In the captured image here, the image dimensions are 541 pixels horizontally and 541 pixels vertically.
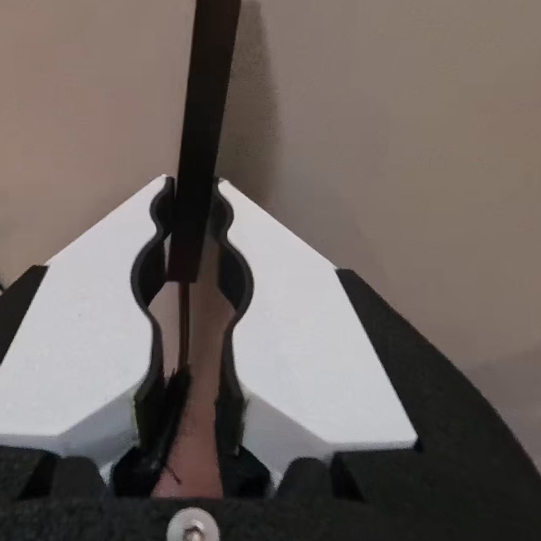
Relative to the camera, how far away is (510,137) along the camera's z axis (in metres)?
0.141

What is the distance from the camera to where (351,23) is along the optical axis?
0.131 m

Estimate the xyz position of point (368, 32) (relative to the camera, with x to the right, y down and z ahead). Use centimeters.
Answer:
(2.7, -7.0, 13.2)

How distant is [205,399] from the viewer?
21.0 cm

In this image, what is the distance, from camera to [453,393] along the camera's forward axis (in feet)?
0.259

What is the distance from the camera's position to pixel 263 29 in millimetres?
135

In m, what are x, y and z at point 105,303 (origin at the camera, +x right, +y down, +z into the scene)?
(-0.033, 0.006, 0.085)

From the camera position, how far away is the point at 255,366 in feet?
0.261

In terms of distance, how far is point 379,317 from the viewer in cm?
9.3

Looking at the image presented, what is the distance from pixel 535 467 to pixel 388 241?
0.097 m

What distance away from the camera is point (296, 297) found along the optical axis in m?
0.095

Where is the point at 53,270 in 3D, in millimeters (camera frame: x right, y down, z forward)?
(-47, 0, 89)

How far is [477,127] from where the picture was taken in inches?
5.54
